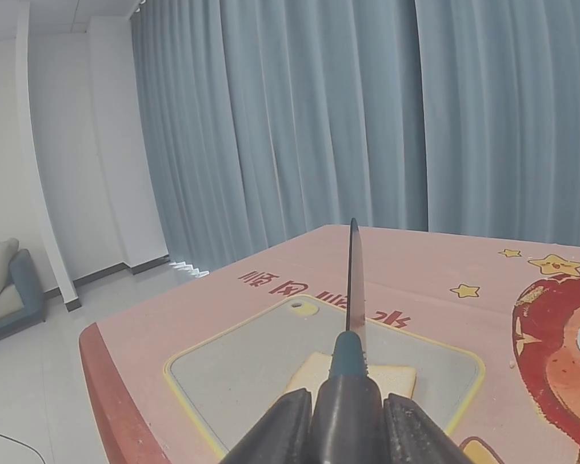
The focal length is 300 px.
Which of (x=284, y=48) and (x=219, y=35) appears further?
(x=219, y=35)

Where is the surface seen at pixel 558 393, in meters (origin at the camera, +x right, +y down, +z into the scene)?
(0.192, 0.121, 0.144)

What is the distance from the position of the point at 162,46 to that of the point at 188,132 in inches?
36.69

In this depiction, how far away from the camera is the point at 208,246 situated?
99.72 inches

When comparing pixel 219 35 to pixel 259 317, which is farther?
pixel 219 35

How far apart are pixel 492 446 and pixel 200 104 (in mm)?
2322

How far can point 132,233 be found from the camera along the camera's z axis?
323.9 centimetres

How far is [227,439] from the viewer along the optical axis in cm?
18.9

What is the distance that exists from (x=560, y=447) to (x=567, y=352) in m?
0.105

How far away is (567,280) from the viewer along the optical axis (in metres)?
0.274

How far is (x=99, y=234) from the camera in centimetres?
319.3

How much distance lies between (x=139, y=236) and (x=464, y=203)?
3.300 metres

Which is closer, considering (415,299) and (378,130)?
(415,299)

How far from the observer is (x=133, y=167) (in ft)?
10.295

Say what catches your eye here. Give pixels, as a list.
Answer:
- bread (374, 374)
- knife (354, 286)

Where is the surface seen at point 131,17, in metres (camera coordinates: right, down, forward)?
(-1.901, -2.402, 2.828)

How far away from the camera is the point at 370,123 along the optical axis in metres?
1.113

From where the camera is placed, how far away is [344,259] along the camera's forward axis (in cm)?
50.6
